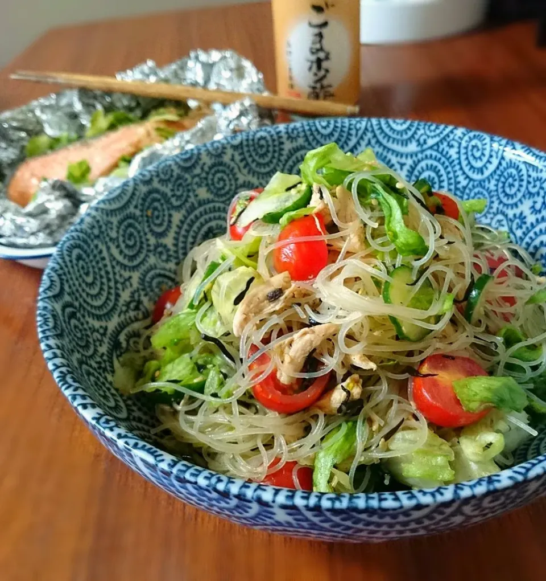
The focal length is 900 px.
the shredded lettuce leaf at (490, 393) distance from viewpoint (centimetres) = 30.9
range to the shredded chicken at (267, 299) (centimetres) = 33.5
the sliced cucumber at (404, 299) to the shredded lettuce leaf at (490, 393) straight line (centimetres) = 4.6
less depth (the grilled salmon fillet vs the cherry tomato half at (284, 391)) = cherry tomato half
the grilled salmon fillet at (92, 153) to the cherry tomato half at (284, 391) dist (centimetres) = 29.4
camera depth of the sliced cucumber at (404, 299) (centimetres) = 32.8
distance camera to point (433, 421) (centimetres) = 32.1
